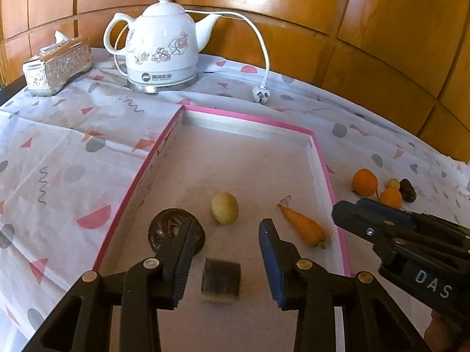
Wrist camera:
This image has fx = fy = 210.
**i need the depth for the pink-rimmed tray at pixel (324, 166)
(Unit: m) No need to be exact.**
0.22 m

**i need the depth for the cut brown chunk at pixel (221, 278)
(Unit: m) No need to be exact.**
0.13 m

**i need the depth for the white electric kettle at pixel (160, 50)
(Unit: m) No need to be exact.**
0.31 m

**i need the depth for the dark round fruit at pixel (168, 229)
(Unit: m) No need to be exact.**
0.15 m

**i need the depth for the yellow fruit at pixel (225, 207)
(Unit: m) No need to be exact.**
0.18 m

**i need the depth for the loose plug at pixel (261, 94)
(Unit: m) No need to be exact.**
0.37 m

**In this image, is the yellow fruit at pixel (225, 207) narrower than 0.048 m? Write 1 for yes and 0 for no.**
1

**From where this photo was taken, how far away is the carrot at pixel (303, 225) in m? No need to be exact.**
0.18 m

